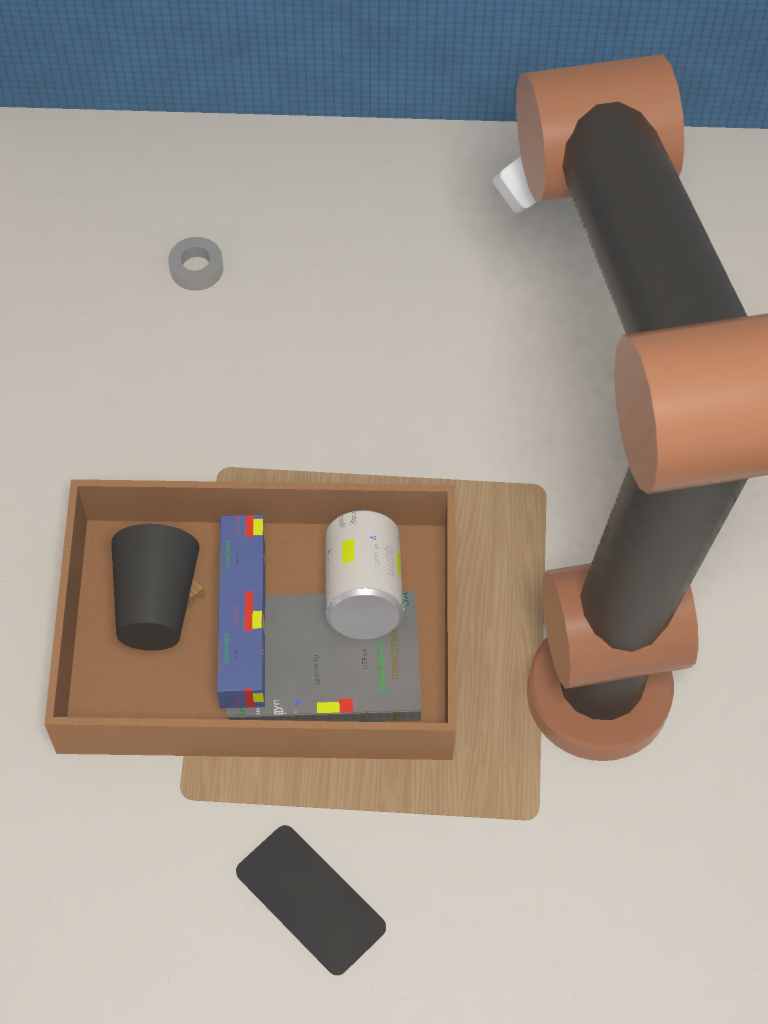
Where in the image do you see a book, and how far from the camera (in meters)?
(335, 667), 1.809 meters

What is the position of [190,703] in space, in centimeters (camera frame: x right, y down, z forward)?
(-18.8, 18.6, 181.7)

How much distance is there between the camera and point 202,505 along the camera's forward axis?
1.881m

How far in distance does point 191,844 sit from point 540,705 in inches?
13.95

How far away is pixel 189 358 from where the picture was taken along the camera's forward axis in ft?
6.604

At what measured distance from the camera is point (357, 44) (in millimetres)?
2067

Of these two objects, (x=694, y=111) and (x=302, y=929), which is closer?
(x=302, y=929)

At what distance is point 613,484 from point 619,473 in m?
0.015

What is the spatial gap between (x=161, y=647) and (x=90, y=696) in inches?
3.58

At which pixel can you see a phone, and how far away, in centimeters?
(311, 900), 172.0 centimeters

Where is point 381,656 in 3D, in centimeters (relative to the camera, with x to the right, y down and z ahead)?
(-0.2, 14.0, 181.5)

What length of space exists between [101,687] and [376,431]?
1.305ft

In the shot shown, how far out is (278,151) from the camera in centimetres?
214.9

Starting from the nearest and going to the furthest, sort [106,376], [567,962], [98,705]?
[567,962]
[98,705]
[106,376]

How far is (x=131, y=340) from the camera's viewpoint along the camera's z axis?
2023 millimetres

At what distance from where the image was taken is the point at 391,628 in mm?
1805

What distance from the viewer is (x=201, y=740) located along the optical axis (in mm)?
1758

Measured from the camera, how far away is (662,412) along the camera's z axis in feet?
3.895

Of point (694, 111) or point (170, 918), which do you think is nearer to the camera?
point (170, 918)
